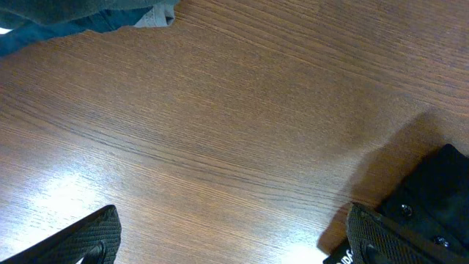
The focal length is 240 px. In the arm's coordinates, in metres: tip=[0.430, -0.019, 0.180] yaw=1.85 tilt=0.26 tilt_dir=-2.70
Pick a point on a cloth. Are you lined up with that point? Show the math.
Cloth: pixel (426, 205)
Spot straight below the gripper: (241, 129)
Error right in the picture ≈ 0.197 m
Error up in the picture ≈ -0.071 m
Picture right, in the arm's axes = (cos(yaw), sin(yaw)) = (cos(1.85), sin(1.85)) = (-0.276, 0.961)
Picture up, in the arm's axes = (-sin(yaw), cos(yaw)) = (-0.961, -0.276)
Move = error right × picture right + error up × picture up = 0.197 × (-0.276, 0.961) + (-0.071) × (-0.961, -0.276) = (0.014, 0.209) m
Goal = tip + move = (0.430, -0.019) + (0.014, 0.209) = (0.444, 0.190) m
Distance to move = √(0.014² + 0.209²) = 0.209 m
Lined up (within 0.02 m)? 0.209 ≥ 0.02, so no
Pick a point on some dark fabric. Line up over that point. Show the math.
Dark fabric: pixel (108, 20)
Spot straight below the gripper: (241, 129)
Error right in the picture ≈ -0.118 m
Error up in the picture ≈ 0.106 m
Picture right, in the arm's axes = (cos(yaw), sin(yaw)) = (cos(1.85), sin(1.85)) = (-0.276, 0.961)
Picture up, in the arm's axes = (-sin(yaw), cos(yaw)) = (-0.961, -0.276)
Move = error right × picture right + error up × picture up = -0.118 × (-0.276, 0.961) + 0.106 × (-0.961, -0.276) = (-0.069, -0.143) m
Goal = tip + move = (0.430, -0.019) + (-0.069, -0.143) = (0.361, -0.162) m
Distance to move = √((-0.069)² + (-0.143)²) = 0.159 m
Already lined up (within 0.02 m)? 0.159 ≥ 0.02, so no
